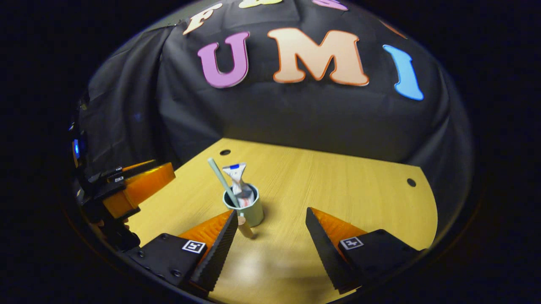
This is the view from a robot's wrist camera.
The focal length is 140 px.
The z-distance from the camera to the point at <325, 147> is 561 mm.
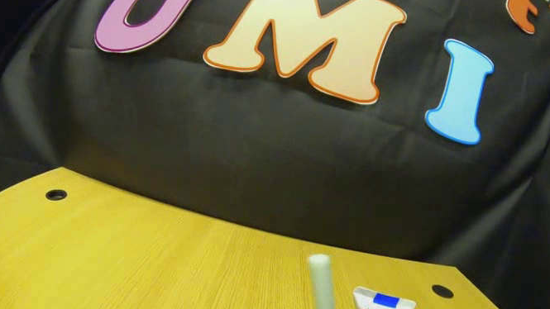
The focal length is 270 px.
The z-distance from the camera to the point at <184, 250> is 406 mm.
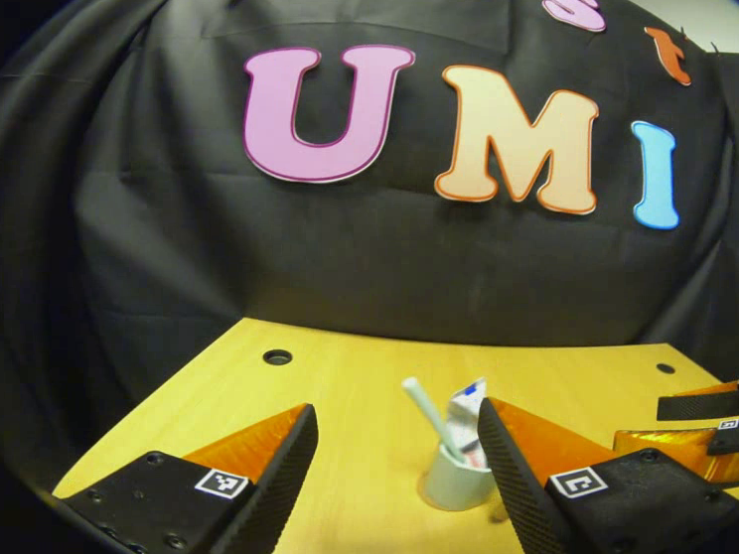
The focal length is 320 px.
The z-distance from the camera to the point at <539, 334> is 632 mm.
